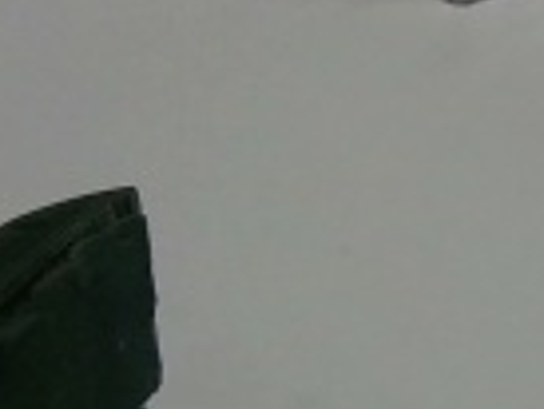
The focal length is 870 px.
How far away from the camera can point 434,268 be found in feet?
0.809

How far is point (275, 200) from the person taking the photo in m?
0.273

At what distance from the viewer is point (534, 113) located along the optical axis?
31.6 centimetres

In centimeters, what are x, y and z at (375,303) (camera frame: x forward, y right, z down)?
(23.5, 2.8, 2.7)

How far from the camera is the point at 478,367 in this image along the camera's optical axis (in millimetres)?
215

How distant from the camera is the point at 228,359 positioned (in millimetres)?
221

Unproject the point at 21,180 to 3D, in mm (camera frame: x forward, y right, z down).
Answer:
(282, -71, -7)

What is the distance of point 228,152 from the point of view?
295mm

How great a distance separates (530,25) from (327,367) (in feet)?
0.741

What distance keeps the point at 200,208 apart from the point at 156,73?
85mm

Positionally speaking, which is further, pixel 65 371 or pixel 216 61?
pixel 216 61

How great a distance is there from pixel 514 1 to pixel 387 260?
0.671 feet

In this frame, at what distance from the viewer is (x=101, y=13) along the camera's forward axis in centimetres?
37.5

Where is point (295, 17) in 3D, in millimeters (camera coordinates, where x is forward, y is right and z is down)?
(376, 11, -79)

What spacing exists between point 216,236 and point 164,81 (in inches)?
3.60

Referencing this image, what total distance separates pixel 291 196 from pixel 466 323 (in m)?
0.073

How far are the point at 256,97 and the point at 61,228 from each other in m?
0.241

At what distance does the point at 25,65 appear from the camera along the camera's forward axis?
0.340 meters

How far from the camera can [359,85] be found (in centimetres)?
33.1
